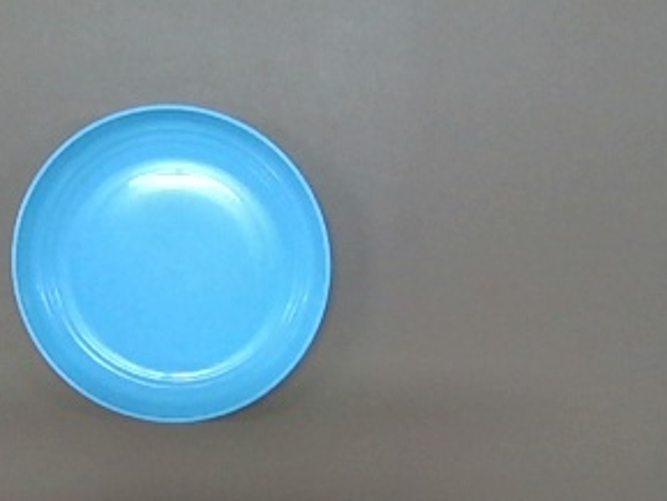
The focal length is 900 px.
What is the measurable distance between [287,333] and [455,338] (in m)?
0.114

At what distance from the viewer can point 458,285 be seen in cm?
59.6

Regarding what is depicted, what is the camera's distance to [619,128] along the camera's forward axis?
0.597 m

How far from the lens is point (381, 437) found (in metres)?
0.599

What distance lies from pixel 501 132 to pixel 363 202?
0.322ft

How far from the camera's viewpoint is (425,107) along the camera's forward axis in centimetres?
58.6

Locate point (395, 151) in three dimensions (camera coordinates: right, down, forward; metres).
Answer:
(0.039, -0.062, 0.586)

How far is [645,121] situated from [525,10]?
0.344ft

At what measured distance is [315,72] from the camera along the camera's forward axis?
578mm

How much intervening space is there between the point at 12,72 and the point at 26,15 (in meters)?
0.036

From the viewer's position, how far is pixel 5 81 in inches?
22.09

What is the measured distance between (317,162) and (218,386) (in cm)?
15.7

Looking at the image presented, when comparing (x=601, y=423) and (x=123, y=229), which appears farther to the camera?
(x=601, y=423)

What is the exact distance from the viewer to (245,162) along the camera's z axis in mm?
569

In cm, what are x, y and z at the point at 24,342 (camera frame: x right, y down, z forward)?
(-20.3, 6.0, 57.3)

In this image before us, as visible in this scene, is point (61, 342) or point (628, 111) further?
point (628, 111)

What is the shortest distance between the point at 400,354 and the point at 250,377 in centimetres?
10.2

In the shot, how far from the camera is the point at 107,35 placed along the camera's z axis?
22.23 inches

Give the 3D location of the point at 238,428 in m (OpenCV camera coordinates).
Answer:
(-0.064, 0.119, 0.589)

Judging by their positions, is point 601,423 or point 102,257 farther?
point 601,423

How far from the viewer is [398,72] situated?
22.93 inches
